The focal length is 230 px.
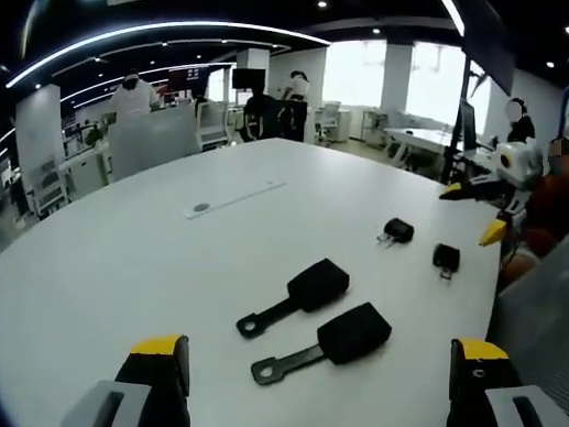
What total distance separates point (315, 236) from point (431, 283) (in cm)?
22.6

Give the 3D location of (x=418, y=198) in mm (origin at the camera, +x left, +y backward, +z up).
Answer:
(-372, -574, 46)

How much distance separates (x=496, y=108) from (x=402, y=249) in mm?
4100

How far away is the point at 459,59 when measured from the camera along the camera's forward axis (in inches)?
100.77

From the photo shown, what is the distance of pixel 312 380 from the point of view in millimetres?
198

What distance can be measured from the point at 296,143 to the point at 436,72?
389.1 centimetres

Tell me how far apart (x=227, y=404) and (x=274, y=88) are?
692.6 cm

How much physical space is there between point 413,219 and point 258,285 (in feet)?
1.23

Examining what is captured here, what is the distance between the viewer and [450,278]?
0.990 ft

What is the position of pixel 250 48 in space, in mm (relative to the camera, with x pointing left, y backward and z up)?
(1057, -5004, 4318)

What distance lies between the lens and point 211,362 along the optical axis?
0.22 metres

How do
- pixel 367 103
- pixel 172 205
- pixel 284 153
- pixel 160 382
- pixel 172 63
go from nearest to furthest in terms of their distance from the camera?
pixel 160 382, pixel 172 205, pixel 284 153, pixel 367 103, pixel 172 63

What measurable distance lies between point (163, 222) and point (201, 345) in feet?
1.13

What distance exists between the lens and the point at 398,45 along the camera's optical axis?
328.6 centimetres

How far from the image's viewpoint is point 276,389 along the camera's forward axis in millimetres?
191

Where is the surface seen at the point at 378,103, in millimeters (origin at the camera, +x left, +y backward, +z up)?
(-1809, -4077, 2255)

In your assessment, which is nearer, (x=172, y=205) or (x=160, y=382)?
(x=160, y=382)

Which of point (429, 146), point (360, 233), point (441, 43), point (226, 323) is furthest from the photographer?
point (441, 43)

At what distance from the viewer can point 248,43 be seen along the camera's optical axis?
4.84m

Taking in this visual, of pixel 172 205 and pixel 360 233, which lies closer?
pixel 360 233

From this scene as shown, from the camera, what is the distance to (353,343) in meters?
0.21

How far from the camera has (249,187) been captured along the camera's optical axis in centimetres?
64.6

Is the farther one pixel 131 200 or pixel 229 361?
pixel 131 200
